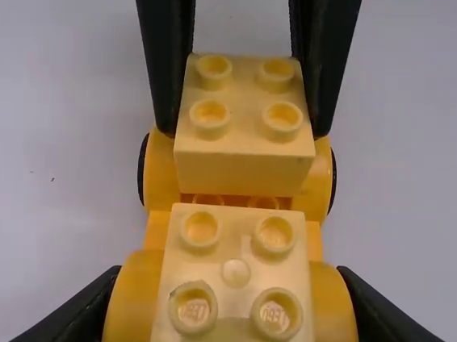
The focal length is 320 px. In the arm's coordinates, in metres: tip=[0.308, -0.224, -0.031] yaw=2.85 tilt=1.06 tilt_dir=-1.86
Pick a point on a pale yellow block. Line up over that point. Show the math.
Pale yellow block: pixel (235, 275)
Going straight down, the gripper lands at: (225, 285)
Error right in the image ≈ 0.002 m
Error up in the image ≈ -0.007 m (measured parallel to the ground, though from here the point appears above the landing spot)
Image right, in the arm's axes = (cos(yaw), sin(yaw)) = (cos(2.85), sin(2.85)) = (-0.958, 0.287)
Image up, in the arm's axes = (-sin(yaw), cos(yaw)) = (-0.287, -0.958)
Move = error right × image right + error up × image up = 0.002 × (-0.958, 0.287) + (-0.007) × (-0.287, -0.958) = (0.000, 0.007) m
Target = tip + move = (0.308, -0.224) + (0.000, 0.007) = (0.308, -0.217) m
Distance to move = √(0.000² + 0.007²) = 0.007 m
Lined up before moving (within 0.02 m)? 0.007 < 0.02, so yes
